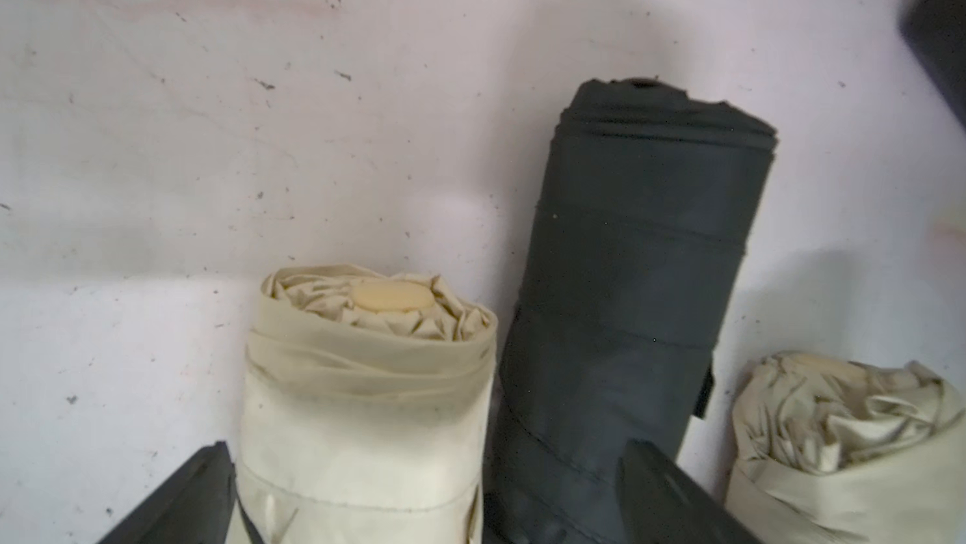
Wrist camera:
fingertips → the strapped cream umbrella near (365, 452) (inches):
0.5
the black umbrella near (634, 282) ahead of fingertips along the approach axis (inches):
1.2
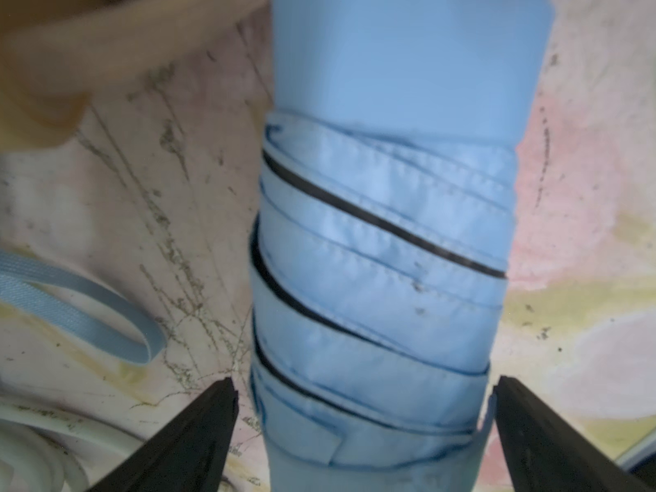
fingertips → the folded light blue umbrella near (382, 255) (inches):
2.4
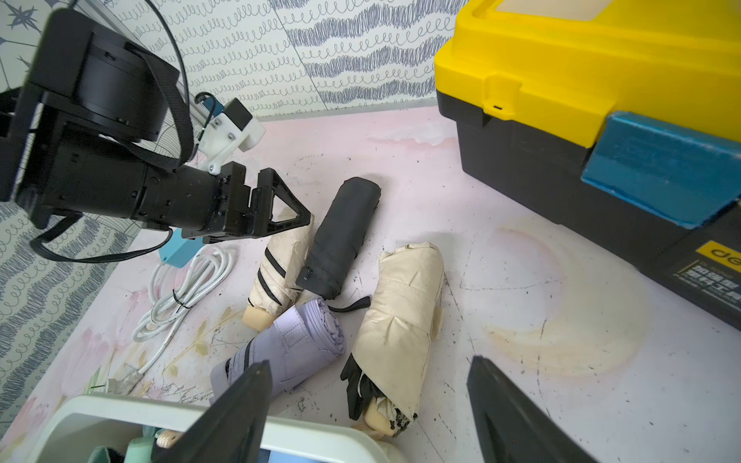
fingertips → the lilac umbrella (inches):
8.5
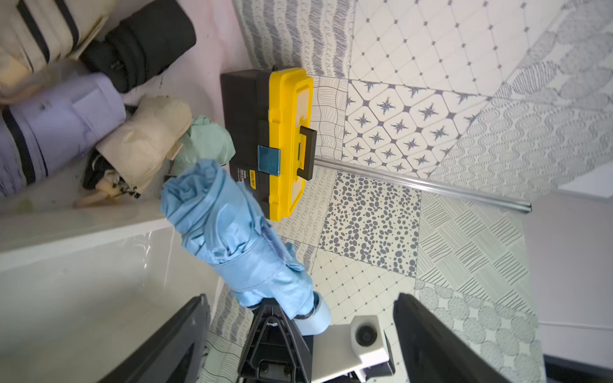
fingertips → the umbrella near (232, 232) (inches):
2.6
